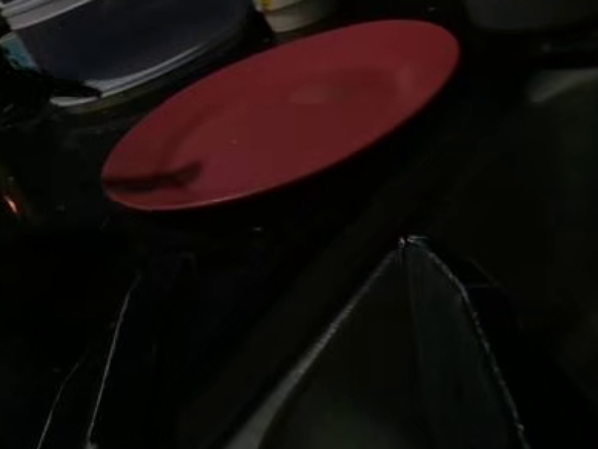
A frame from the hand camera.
Looking through the camera, pixel 466,306 is about 0.086 metres away.
Looking through the camera, pixel 89,120 is about 0.498 metres away.
Looking through the camera, pixel 451,8 is about 0.440 metres away.
Looking through the camera, pixel 374,103 is about 0.343 metres away.
Looking through the camera, pixel 114,351 is about 0.078 metres away.
Looking through the camera, pixel 125,33 is about 0.528 metres away.
The range from the camera to pixel 109,374 is 0.075 metres.
